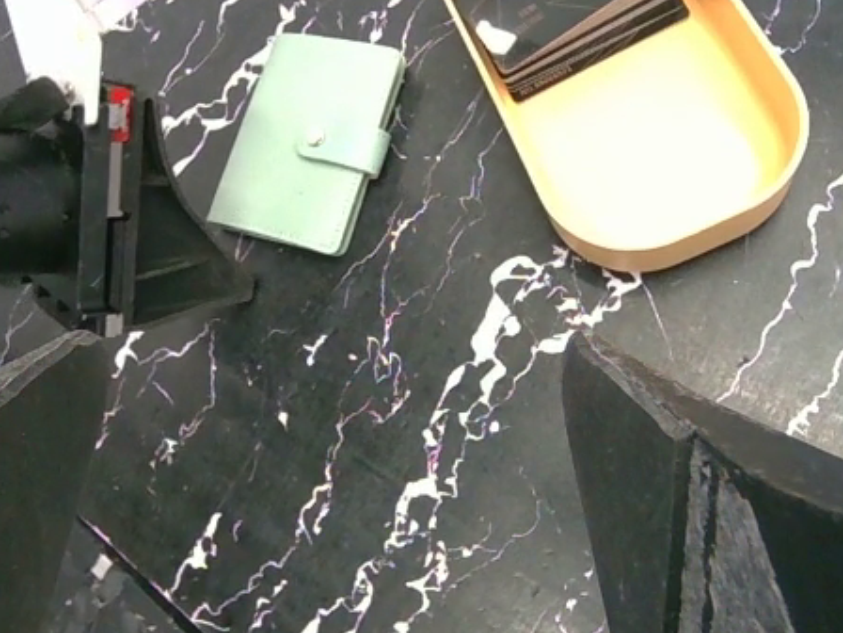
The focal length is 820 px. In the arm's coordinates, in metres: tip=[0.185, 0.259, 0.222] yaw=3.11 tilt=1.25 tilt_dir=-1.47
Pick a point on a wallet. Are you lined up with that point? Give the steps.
Wallet: pixel (313, 132)
Going straight down, the gripper lands at: (541, 462)
Offset right in the picture ≈ -0.093 m
Offset up in the picture ≈ 0.158 m
Picture right, in the arm's axes = (cos(yaw), sin(yaw)) = (cos(3.11), sin(3.11)) = (-1.000, 0.032)
Picture up, in the arm's axes = (-sin(yaw), cos(yaw)) = (-0.032, -1.000)
Move = offset right * picture right + offset up * picture up = -0.093 * (-1.000, 0.032) + 0.158 * (-0.032, -1.000) = (0.088, -0.161) m
Target = tip + move = (0.185, 0.259) + (0.088, -0.161) = (0.273, 0.098) m
Distance to move = sqrt(0.088^2 + (-0.161)^2) = 0.183 m
Lined up (within 0.02 m)? 0.183 >= 0.02, so no
